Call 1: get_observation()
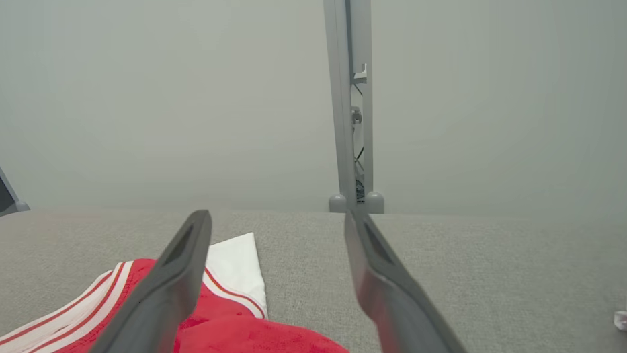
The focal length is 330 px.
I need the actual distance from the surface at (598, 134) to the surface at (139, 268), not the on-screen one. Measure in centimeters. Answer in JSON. {"estimate_cm": 71.3}
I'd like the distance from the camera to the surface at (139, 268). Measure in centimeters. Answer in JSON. {"estimate_cm": 31.3}
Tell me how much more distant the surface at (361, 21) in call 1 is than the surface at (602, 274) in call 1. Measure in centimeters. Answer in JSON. {"estimate_cm": 27.6}
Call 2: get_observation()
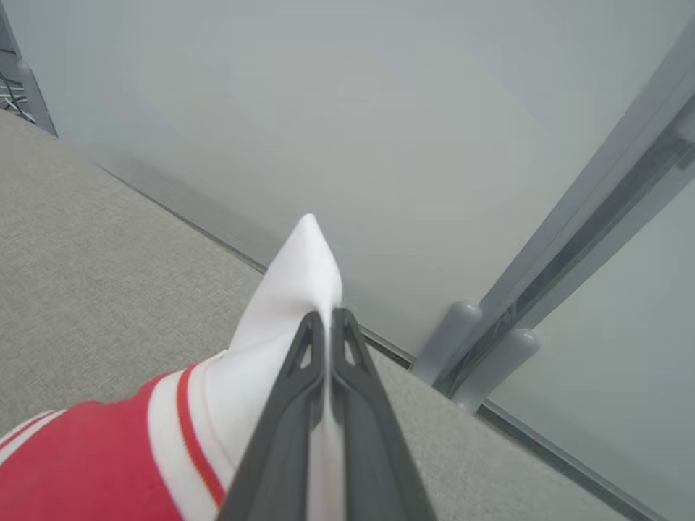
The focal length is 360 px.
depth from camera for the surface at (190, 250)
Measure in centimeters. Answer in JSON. {"estimate_cm": 28.4}
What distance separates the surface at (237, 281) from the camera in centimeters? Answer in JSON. {"estimate_cm": 27.1}
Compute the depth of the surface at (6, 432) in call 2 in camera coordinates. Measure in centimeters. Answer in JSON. {"estimate_cm": 14.9}
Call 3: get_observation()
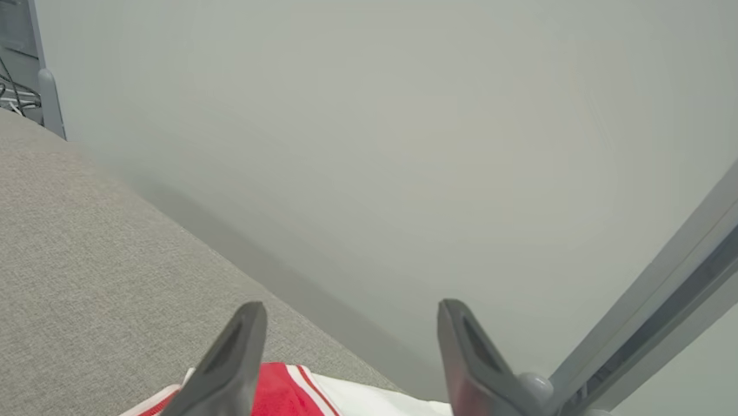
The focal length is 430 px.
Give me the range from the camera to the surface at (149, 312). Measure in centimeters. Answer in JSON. {"estimate_cm": 24.0}
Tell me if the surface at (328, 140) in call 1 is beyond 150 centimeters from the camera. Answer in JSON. {"estimate": false}
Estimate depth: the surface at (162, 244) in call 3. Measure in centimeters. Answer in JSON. {"estimate_cm": 30.1}
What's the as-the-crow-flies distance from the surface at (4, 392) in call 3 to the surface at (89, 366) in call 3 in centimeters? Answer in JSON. {"estimate_cm": 3.5}
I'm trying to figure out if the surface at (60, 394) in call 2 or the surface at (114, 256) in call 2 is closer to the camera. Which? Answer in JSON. {"estimate": "surface at (60, 394) in call 2"}
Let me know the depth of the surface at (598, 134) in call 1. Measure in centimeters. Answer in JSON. {"estimate_cm": 58.7}
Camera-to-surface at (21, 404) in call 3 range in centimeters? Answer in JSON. {"estimate_cm": 17.1}
